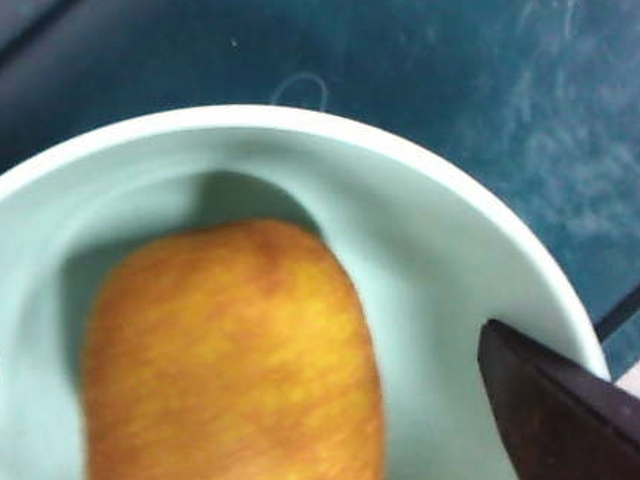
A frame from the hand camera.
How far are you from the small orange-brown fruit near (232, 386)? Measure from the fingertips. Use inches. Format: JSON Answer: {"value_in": 0.5}
